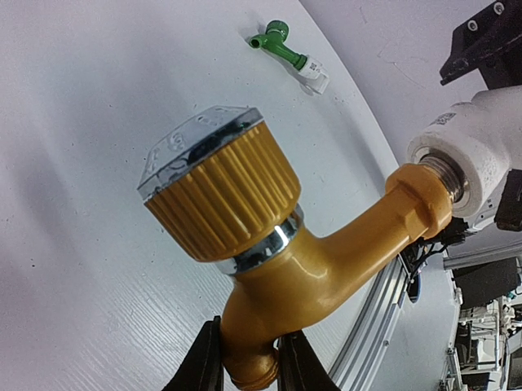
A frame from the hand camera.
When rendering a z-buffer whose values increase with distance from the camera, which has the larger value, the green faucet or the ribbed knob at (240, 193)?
the green faucet
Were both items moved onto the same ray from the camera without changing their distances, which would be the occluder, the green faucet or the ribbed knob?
the ribbed knob
